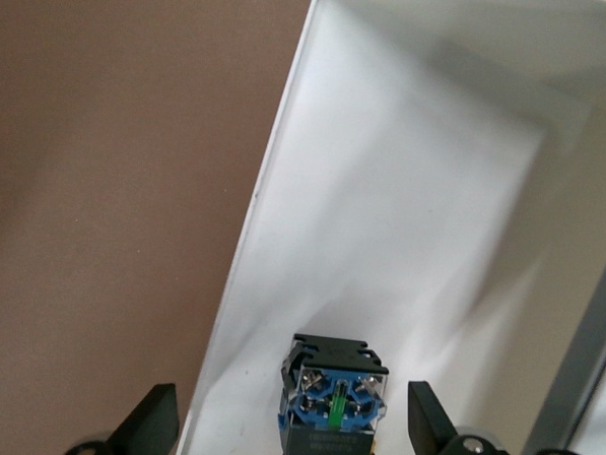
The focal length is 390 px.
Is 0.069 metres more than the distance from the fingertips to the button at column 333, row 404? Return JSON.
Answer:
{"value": true}
